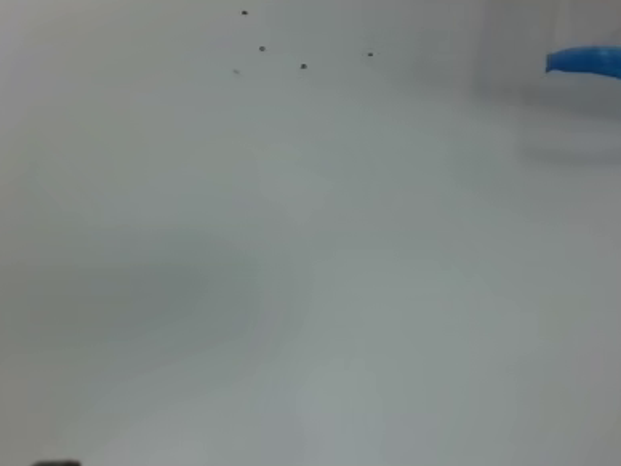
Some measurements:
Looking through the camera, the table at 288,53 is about 47.4cm away.
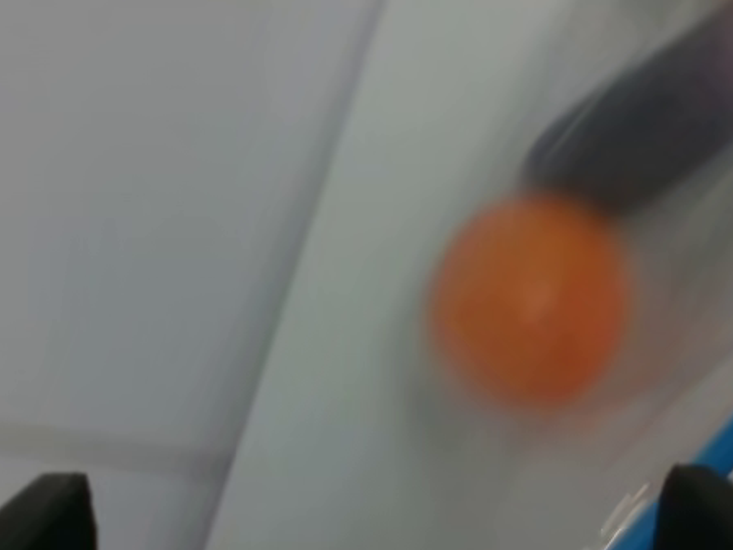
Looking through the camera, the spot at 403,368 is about 49.1cm away.
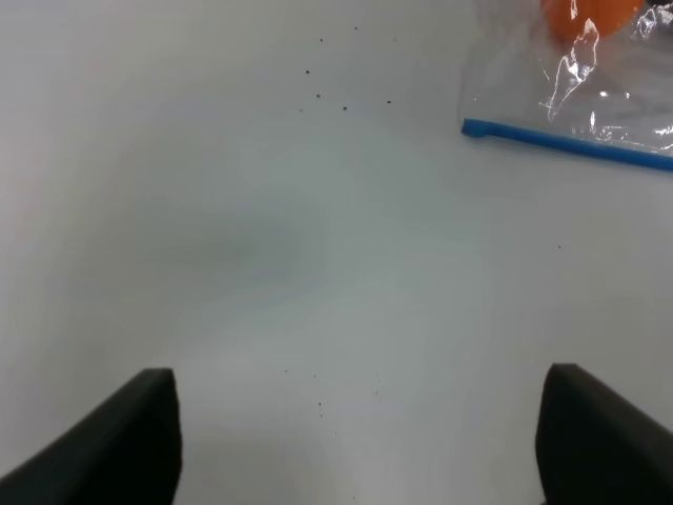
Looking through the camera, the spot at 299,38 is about 49.9cm away.
